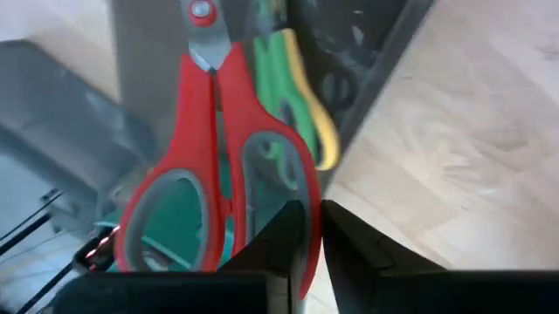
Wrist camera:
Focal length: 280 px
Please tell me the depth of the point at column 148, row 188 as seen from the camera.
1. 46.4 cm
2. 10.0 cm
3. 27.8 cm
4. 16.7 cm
2. 10.0 cm
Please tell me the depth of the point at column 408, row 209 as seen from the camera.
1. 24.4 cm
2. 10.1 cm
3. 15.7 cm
1. 24.4 cm
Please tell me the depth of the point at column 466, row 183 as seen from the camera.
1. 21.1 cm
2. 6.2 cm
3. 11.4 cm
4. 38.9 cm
1. 21.1 cm
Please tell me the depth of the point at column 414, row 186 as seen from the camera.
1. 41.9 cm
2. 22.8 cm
2. 22.8 cm
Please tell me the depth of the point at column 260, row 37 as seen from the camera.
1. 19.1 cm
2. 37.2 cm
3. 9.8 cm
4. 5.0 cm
1. 19.1 cm
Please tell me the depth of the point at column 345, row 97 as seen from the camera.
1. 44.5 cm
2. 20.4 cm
2. 20.4 cm
